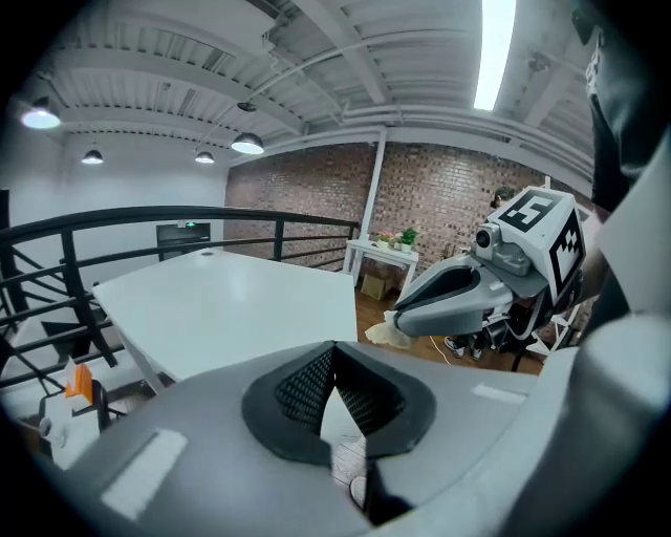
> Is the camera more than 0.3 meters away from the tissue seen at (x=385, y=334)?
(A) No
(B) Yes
(A) No
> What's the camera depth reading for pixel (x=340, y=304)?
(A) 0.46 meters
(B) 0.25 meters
(A) 0.46 meters
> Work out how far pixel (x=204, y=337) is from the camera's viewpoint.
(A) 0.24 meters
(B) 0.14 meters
(A) 0.24 meters
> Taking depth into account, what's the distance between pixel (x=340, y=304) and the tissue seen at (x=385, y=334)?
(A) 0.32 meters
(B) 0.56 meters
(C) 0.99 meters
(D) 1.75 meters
(A) 0.32 meters
